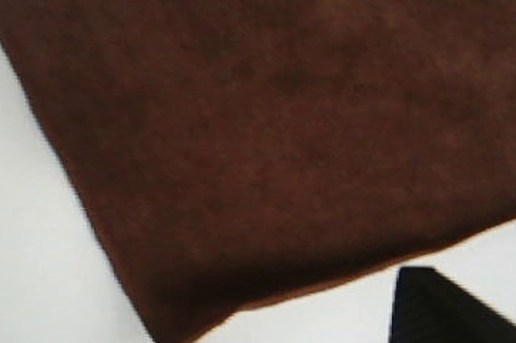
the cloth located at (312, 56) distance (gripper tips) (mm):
244
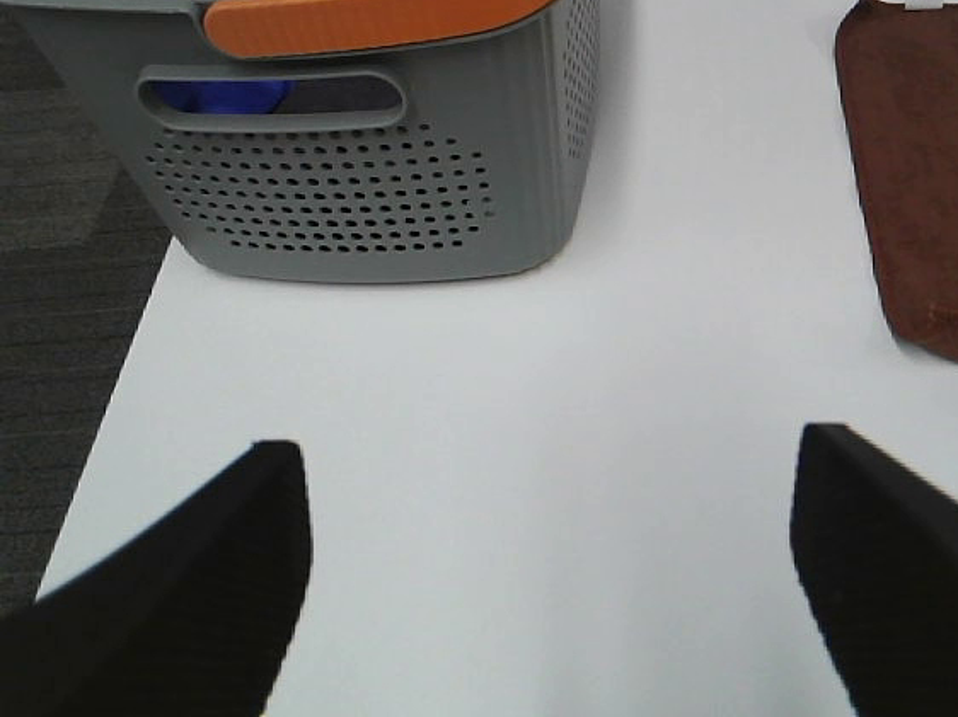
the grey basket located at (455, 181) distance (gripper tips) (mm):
296
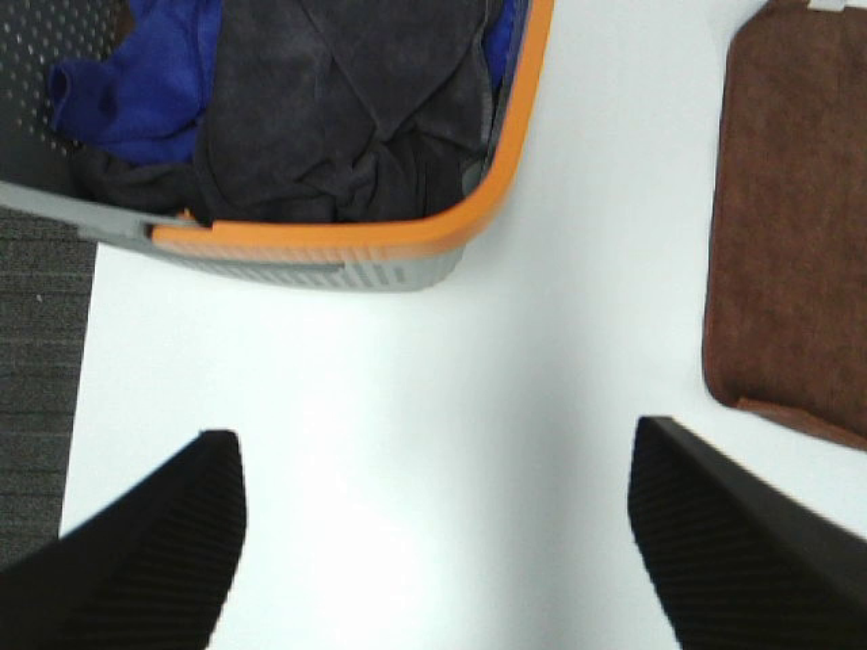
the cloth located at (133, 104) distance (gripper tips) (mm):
364
